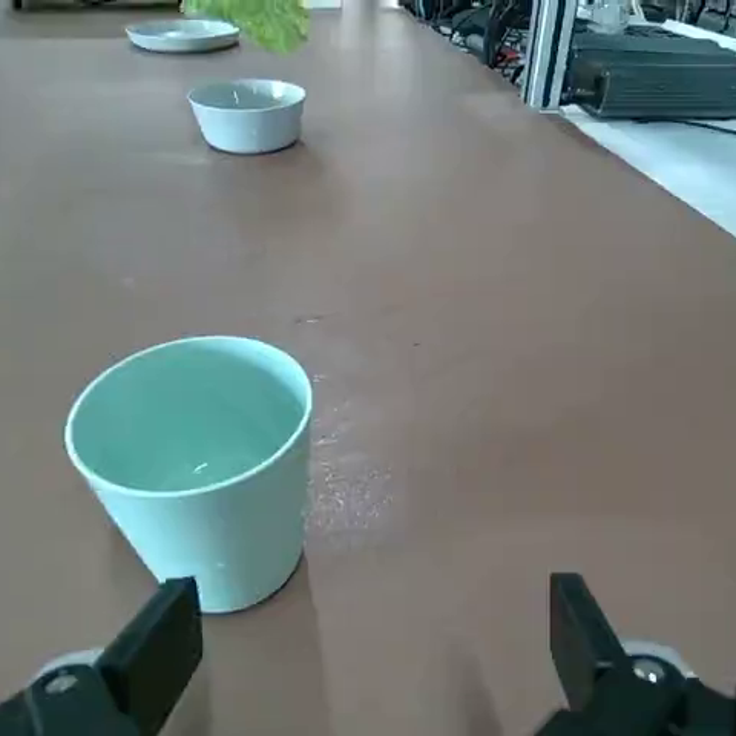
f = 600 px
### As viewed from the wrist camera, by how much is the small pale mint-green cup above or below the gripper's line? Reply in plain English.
Move 1.7 cm up.

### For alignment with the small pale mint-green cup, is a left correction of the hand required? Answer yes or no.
yes

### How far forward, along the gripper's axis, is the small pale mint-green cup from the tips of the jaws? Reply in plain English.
I'd say 8.8 cm.

